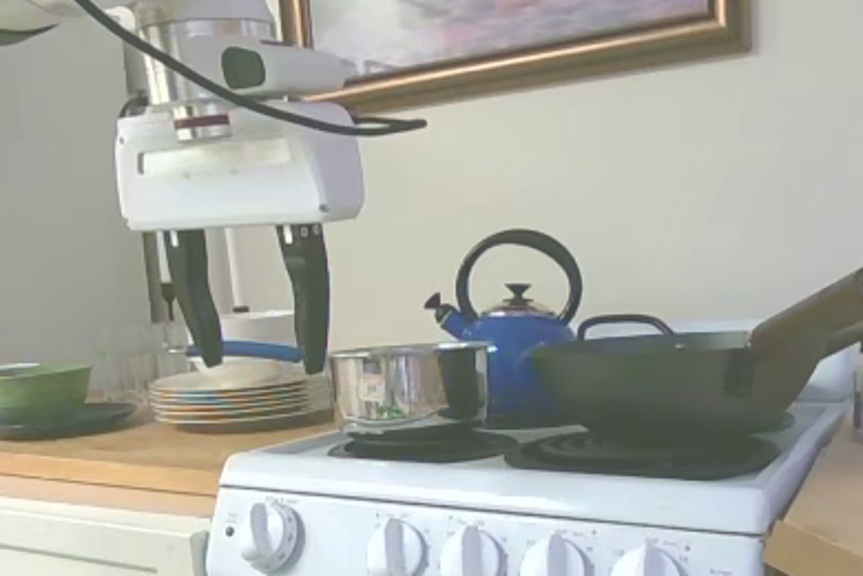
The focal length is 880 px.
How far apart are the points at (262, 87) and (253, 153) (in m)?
0.050
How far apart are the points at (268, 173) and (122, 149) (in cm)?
13.8
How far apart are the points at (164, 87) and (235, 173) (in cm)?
6.5
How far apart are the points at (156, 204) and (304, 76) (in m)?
0.160
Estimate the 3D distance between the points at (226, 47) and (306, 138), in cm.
7.3
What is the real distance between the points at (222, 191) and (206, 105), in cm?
5.4
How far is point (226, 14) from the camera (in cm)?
53.4
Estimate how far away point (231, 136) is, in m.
0.563
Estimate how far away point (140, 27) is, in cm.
55.1
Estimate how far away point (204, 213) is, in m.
0.588
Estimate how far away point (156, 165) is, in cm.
60.5
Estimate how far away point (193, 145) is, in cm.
58.2
